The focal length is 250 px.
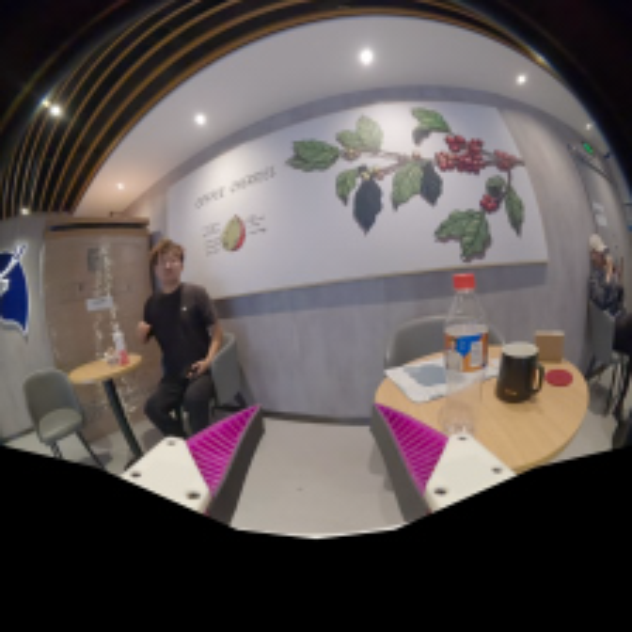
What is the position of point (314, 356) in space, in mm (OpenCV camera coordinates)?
(-11, 288, 1682)

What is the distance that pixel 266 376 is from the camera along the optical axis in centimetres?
184.4

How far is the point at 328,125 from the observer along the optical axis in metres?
1.305

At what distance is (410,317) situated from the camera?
1430mm

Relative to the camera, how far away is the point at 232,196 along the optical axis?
1.614 metres

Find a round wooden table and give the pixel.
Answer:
(565, 418)

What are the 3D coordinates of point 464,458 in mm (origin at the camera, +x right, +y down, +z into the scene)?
(60, 58, 73)

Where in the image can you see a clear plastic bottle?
(466, 334)

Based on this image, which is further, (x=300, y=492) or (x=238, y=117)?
(x=238, y=117)

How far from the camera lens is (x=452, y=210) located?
1.193m

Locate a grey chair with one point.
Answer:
(60, 418)

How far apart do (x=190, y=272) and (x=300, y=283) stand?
1006mm

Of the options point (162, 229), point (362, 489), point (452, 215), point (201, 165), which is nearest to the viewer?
point (362, 489)

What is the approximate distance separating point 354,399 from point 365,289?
76.6 cm

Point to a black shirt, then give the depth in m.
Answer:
[176,331], 1.246 m

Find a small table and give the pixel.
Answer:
[102, 368]

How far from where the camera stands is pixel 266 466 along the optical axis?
1.309m

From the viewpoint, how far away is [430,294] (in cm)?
136.7

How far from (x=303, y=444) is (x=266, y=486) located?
1.534 ft

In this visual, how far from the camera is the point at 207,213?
1.707 meters

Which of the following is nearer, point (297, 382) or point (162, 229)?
point (297, 382)

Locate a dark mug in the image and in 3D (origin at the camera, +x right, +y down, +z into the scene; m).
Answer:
(520,371), at (0.363, 0.100, 0.313)

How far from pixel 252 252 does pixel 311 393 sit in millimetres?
1094
